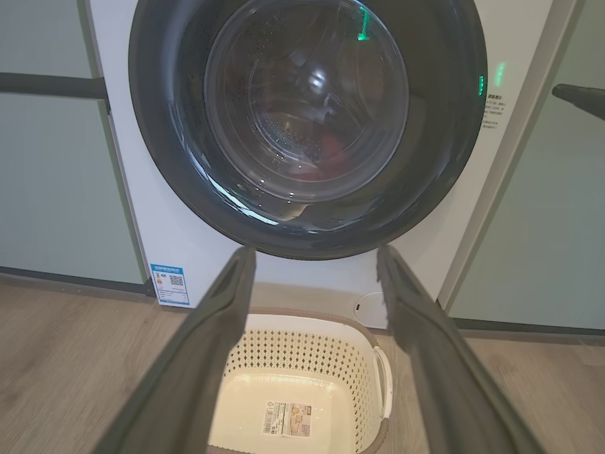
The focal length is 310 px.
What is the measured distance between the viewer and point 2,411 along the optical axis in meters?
0.552

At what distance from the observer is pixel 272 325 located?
1.891 ft

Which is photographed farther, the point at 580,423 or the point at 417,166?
the point at 580,423

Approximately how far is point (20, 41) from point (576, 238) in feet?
3.128

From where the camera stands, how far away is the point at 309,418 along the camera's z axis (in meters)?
0.549

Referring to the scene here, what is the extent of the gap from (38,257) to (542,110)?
97.9 cm

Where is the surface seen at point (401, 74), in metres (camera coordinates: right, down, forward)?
(0.136, -0.212, 0.411)

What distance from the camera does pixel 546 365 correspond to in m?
0.663

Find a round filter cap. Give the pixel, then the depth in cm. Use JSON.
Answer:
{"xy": [368, 309], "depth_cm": 66.2}

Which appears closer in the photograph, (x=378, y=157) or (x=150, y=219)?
(x=378, y=157)

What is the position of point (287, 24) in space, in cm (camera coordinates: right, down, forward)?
(-2.0, -27.4, 40.7)

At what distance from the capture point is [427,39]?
37.0 cm

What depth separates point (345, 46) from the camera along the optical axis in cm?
41.2

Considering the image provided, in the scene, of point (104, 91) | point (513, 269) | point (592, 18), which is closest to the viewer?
point (592, 18)

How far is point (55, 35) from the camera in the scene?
0.428 meters

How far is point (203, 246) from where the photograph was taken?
61.5cm

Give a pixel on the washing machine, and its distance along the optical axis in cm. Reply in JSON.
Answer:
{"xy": [131, 188], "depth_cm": 56.0}

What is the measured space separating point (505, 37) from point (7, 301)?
1126 mm

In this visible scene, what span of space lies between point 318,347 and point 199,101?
47.0 cm

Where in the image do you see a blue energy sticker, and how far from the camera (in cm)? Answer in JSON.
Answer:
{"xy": [167, 284], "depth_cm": 68.9}
